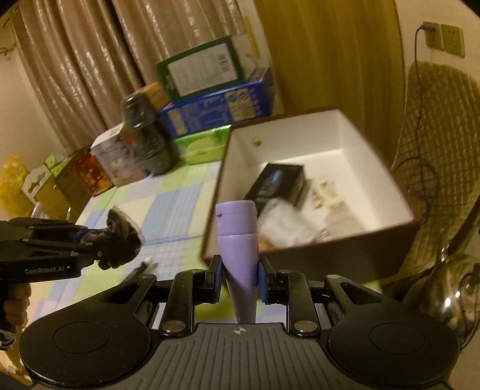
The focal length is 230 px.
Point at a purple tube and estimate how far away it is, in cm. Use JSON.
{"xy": [235, 218], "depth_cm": 13.1}
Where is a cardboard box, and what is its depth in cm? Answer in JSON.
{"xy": [322, 141], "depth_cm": 48.5}
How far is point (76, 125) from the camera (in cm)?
150.4
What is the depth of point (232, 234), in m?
0.131
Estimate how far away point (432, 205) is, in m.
0.530
